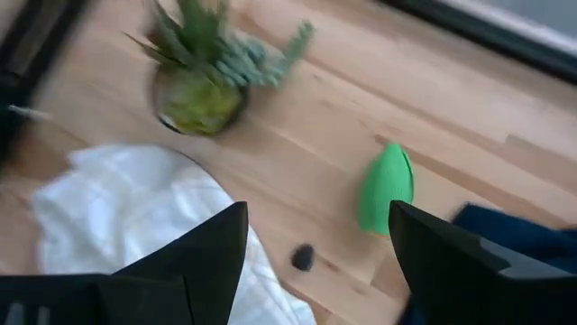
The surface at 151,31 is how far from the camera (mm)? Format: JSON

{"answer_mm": 257}

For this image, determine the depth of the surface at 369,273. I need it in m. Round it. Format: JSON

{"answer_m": 0.30}

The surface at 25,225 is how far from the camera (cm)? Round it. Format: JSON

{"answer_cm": 36}

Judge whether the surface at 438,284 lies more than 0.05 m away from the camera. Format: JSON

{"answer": true}

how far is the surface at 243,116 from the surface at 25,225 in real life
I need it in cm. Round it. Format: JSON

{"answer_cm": 31}

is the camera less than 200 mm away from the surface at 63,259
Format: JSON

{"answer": false}

